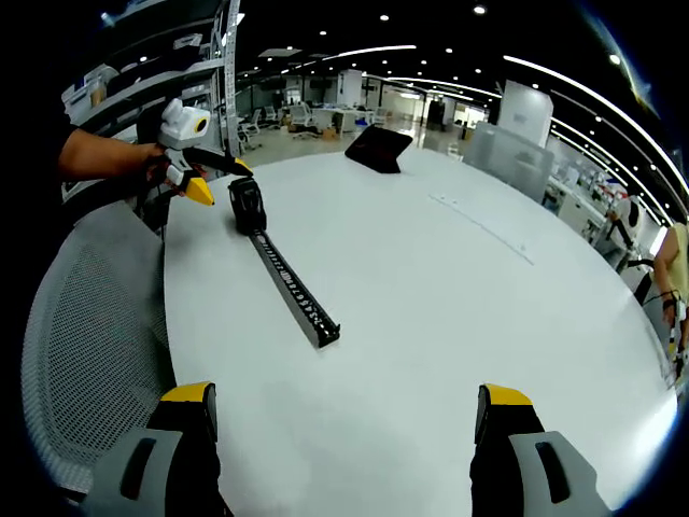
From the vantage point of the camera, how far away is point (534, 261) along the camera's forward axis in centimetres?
34.5

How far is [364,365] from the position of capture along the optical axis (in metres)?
0.205

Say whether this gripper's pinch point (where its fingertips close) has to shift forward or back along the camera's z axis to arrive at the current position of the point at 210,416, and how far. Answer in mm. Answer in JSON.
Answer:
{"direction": "back", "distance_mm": 60}

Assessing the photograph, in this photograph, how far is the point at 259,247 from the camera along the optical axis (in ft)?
1.029

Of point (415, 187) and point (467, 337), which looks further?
point (415, 187)

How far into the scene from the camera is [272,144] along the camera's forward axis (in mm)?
3644

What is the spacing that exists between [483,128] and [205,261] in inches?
51.41

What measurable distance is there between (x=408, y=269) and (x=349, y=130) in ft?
16.381

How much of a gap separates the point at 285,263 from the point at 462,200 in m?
0.456

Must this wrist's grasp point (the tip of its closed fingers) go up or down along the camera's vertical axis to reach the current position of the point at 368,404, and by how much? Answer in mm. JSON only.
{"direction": "down", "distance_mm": 53}

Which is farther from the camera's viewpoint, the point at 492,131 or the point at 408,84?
the point at 408,84

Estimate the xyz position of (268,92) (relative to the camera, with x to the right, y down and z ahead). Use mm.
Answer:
(-1947, -4513, 4042)

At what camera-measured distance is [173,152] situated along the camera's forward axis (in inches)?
9.08

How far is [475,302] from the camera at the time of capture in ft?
0.875

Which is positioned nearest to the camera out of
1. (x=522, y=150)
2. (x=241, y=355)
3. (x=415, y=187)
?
(x=241, y=355)

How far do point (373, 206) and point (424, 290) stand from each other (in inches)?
8.58

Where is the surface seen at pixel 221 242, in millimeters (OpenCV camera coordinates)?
(-205, -52, 328)

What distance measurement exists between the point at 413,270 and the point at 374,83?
251.30 inches

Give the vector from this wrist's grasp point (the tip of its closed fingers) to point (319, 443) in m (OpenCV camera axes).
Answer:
(-0.027, 0.077, 0.024)

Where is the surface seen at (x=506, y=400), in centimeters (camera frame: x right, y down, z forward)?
(6.6, 5.2, 6.6)

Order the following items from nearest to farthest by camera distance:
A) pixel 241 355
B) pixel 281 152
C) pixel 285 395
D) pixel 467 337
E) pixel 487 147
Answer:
1. pixel 285 395
2. pixel 241 355
3. pixel 467 337
4. pixel 487 147
5. pixel 281 152

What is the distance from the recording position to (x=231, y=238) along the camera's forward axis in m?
0.338

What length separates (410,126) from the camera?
180.49 inches

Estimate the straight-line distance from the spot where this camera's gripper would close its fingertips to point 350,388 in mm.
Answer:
75

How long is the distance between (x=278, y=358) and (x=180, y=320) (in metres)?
0.140

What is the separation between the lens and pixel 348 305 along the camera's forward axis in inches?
10.09

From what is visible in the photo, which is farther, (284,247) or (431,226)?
(431,226)
